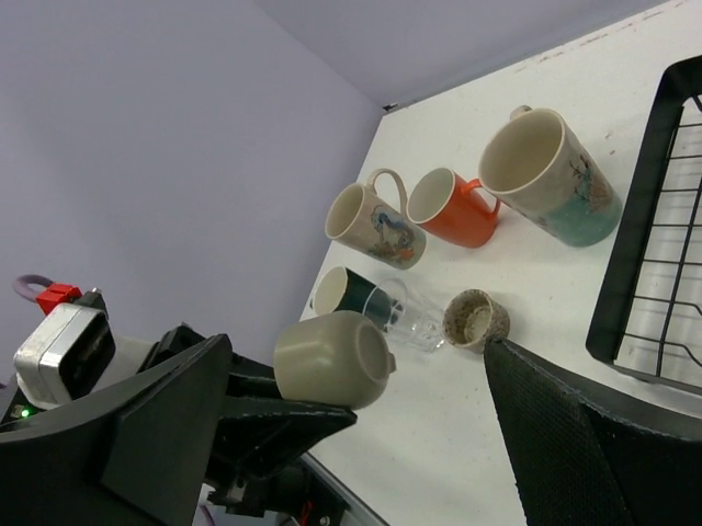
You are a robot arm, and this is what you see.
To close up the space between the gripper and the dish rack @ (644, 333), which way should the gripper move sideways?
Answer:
right
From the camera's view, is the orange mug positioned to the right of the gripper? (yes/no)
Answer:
Yes
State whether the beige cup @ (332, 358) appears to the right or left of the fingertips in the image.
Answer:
left
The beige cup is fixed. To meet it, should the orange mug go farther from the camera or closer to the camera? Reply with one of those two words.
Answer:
closer
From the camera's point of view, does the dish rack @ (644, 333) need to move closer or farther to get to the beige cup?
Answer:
closer
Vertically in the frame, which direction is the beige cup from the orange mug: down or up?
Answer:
down
